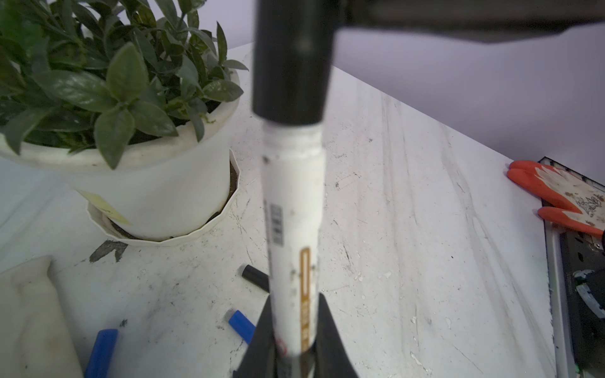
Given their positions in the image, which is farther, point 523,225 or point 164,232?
point 523,225

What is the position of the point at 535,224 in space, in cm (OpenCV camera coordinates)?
(38.1, 5.8, 33.9)

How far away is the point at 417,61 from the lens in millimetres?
492

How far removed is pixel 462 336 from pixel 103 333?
339 mm

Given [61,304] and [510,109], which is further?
[510,109]

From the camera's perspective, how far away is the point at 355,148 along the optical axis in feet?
1.240

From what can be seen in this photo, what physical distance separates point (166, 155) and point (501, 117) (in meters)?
0.634

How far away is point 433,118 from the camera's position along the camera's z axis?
1.584ft

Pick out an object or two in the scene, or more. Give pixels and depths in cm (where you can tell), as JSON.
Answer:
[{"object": "black cap", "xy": [292, 59]}, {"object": "plant", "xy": [114, 74], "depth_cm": 8.2}, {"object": "blue cap", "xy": [241, 322], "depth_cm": 19.3}]

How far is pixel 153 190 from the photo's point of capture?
0.526 feet

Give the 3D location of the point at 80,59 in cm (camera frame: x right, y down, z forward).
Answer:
(-11.3, -6.2, 11.1)

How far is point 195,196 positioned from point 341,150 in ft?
0.824

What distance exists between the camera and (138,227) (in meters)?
0.199

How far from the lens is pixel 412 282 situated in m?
0.252

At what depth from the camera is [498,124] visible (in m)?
0.471

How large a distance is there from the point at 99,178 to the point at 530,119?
694mm

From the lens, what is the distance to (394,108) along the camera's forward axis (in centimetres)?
48.3

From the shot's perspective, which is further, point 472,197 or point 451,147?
point 451,147
